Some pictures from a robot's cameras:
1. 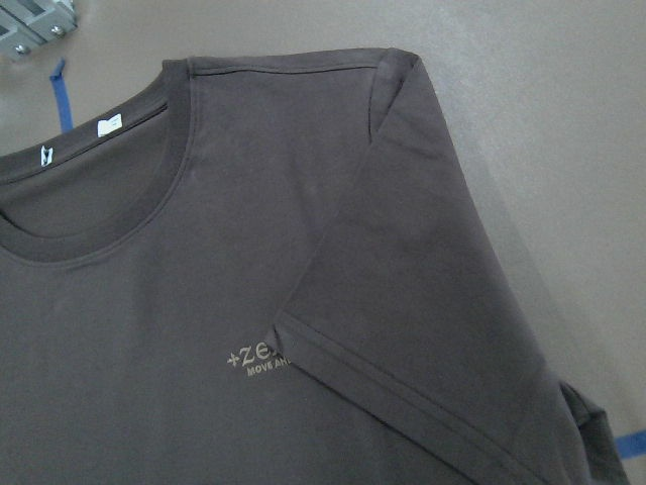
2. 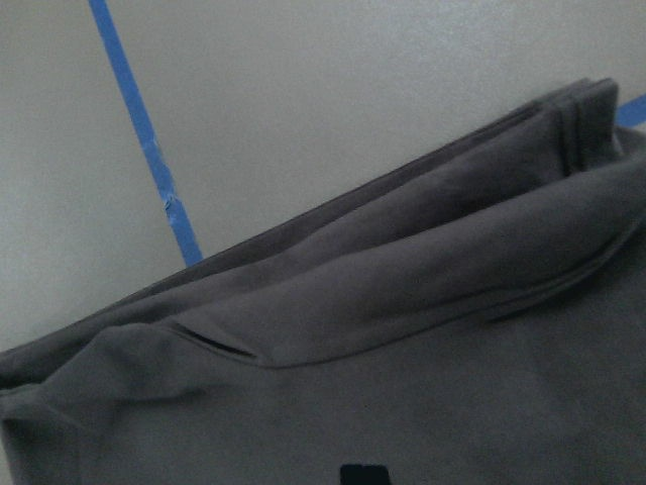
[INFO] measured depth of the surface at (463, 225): 0.193 m
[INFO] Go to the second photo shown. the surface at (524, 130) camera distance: 0.191 m
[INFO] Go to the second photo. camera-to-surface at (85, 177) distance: 0.259 m
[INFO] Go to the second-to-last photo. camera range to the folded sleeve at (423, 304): 0.254 m
